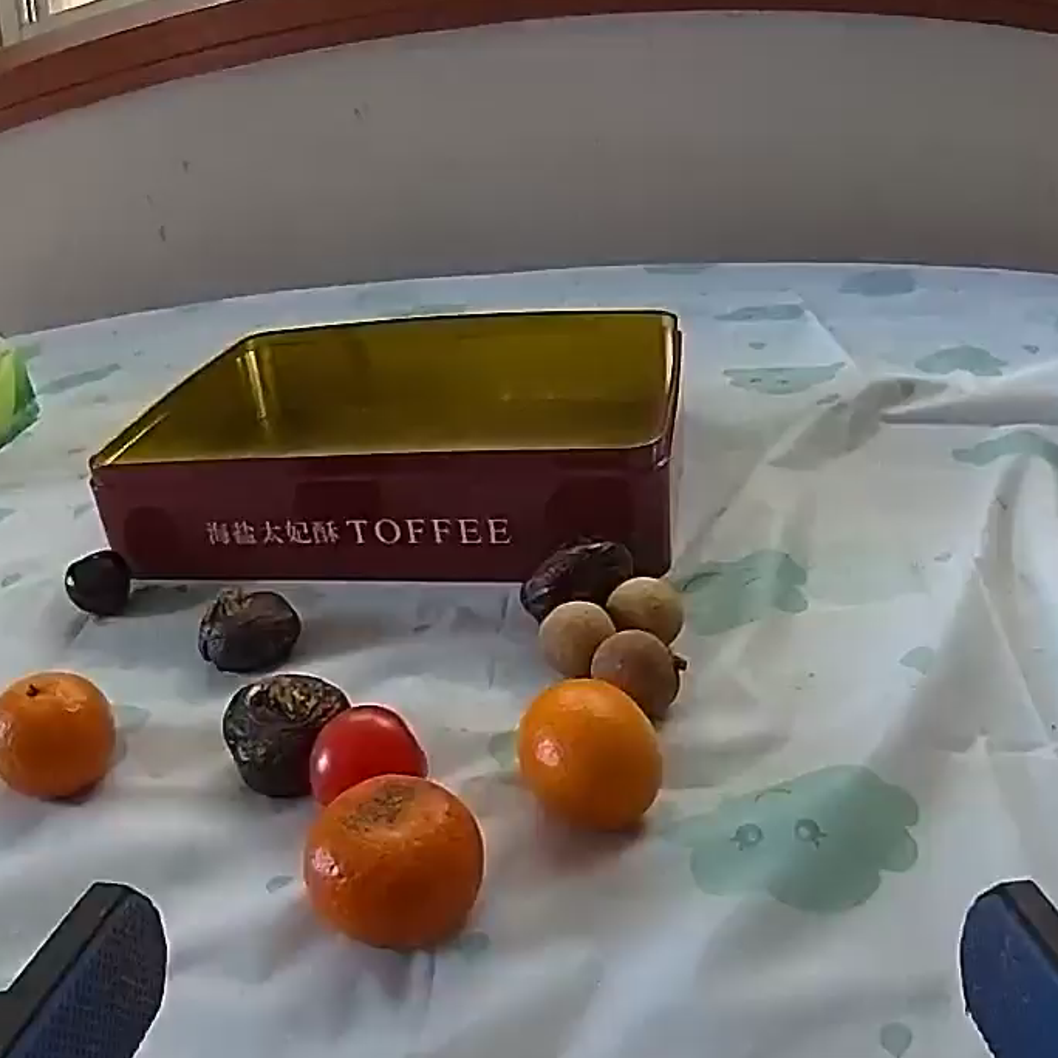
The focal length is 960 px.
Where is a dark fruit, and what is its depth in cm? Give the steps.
Position in the image: (273, 720)
Opposite edges: (249, 786), (303, 674)
Span in the image = √((303 − 249)² + (786 − 674)²) = 124 px
True span ≈ 3.5 cm
Distance from the camera = focal length × true span / span in the image = 960 × 3.5 / 124 = 27.1 cm
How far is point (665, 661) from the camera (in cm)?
27.1
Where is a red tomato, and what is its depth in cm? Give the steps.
Position in the image: (367, 740)
Opposite edges: (310, 763), (412, 735)
Span in the image = √((412 − 310)² + (763 − 735)²) = 106 px
True span ≈ 2.8 cm
Distance from the camera = focal length × true span / span in the image = 960 × 2.8 / 106 = 25.4 cm
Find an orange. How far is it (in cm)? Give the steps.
Position in the image: (393, 851)
Opposite edges: (307, 843), (481, 878)
Span in the image = √((481 − 307)² + (878 − 843)²) = 177 px
True span ≈ 4.0 cm
Distance from the camera = focal length × true span / span in the image = 960 × 4.0 / 177 = 21.7 cm
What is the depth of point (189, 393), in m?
0.433
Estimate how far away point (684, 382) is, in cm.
51.2
